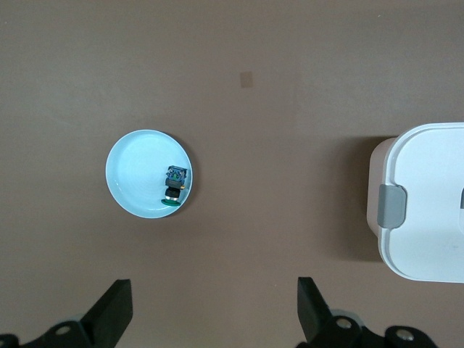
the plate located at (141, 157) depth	59.1 centimetres
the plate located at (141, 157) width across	18.5 centimetres
